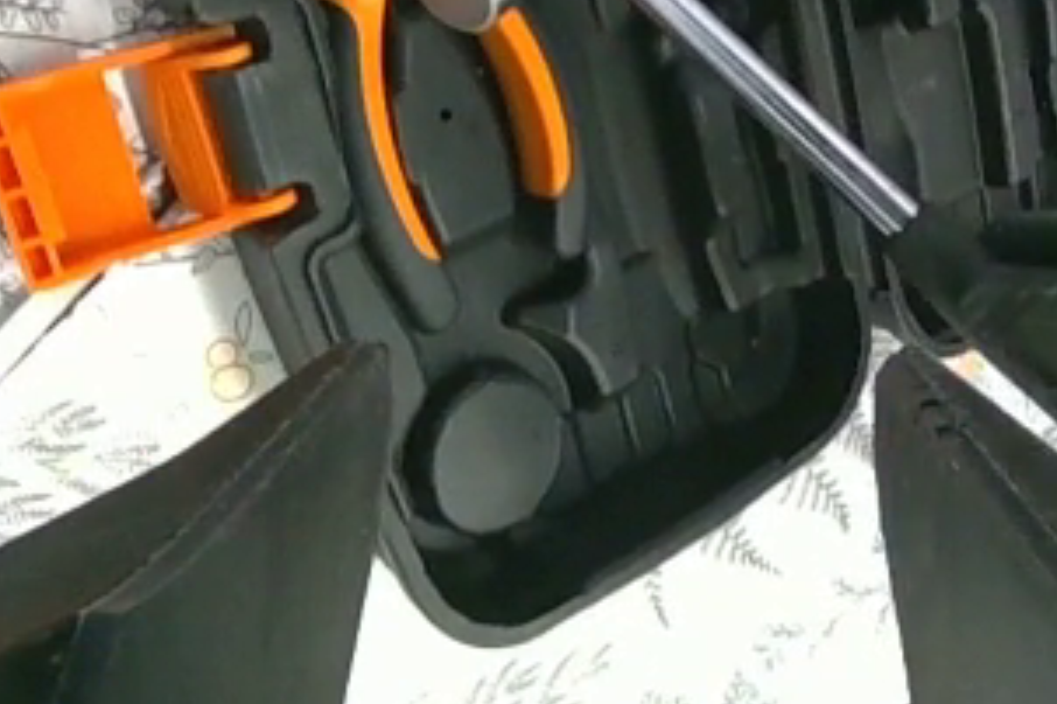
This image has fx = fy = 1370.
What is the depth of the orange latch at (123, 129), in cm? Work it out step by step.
Actual span ≈ 3.5 cm
Opposite edges: (100, 56), (160, 246)
Span in the image = √((160 − 100)² + (246 − 56)²) = 199 px
Distance from the camera = focal length × actual span / span in the image = 1370 × 3.5 / 199 = 24.1 cm
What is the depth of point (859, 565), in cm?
41.1
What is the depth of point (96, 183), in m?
0.241
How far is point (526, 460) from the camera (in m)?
0.302
